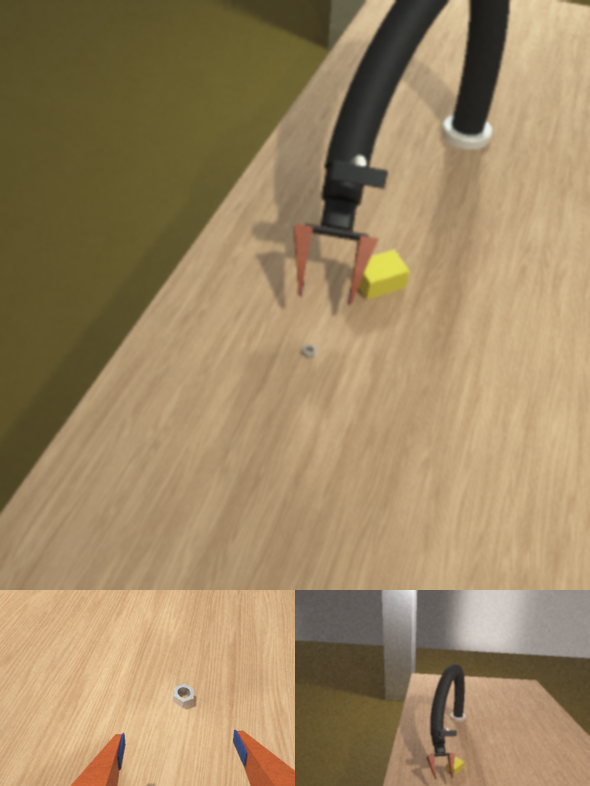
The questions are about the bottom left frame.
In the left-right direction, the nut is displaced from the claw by 1.1 centimeters to the right.
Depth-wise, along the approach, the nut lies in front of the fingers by 7.6 centimeters.
